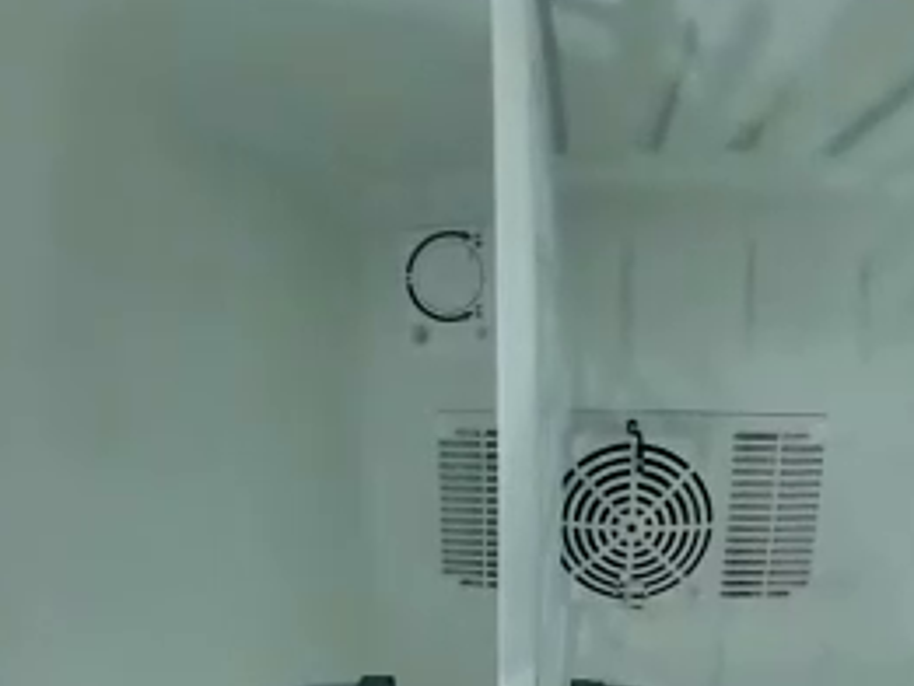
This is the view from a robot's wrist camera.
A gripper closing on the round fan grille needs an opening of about 80 mm.
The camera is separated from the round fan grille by 249 mm.
